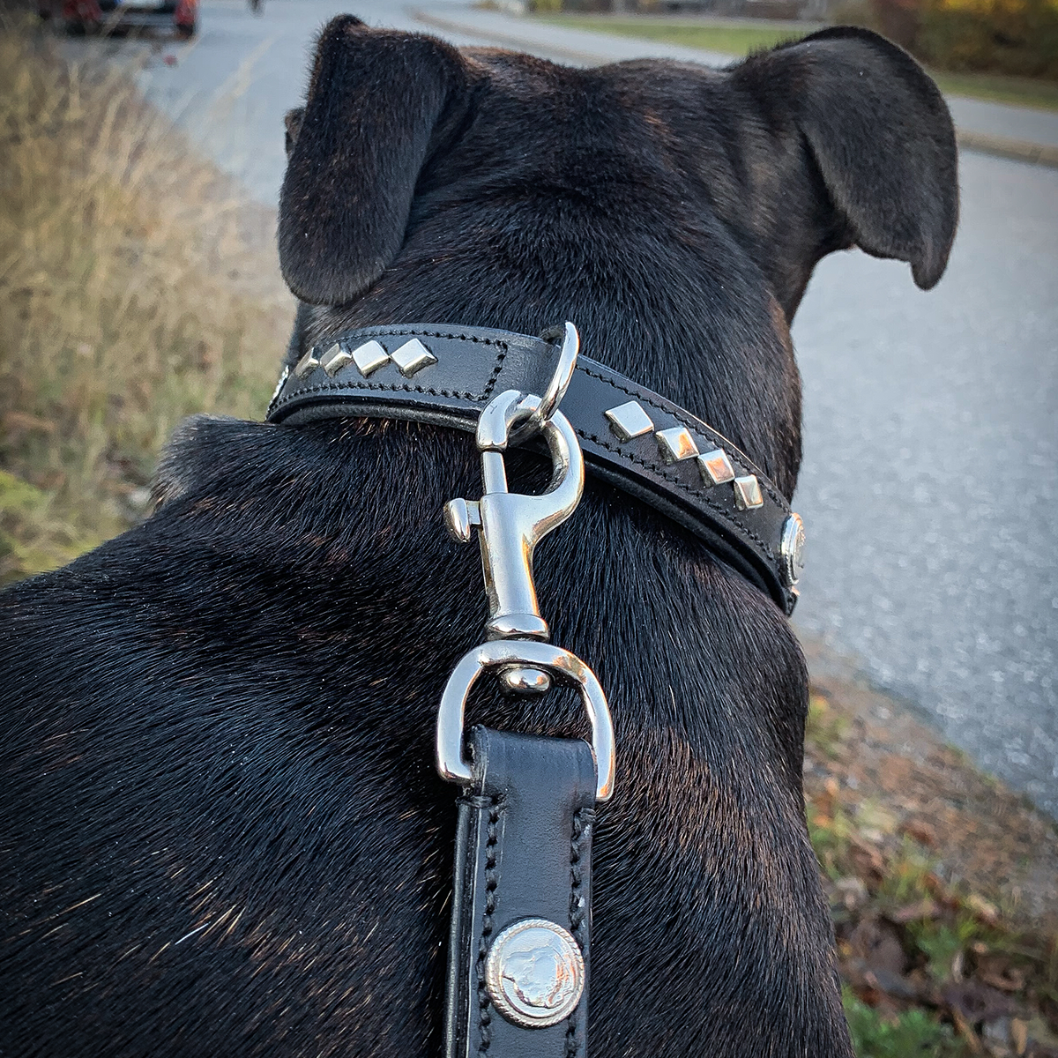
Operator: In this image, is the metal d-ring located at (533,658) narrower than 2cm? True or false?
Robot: false
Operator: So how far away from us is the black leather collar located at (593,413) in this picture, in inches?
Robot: 15.0in
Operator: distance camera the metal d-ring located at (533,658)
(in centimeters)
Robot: 33.4cm
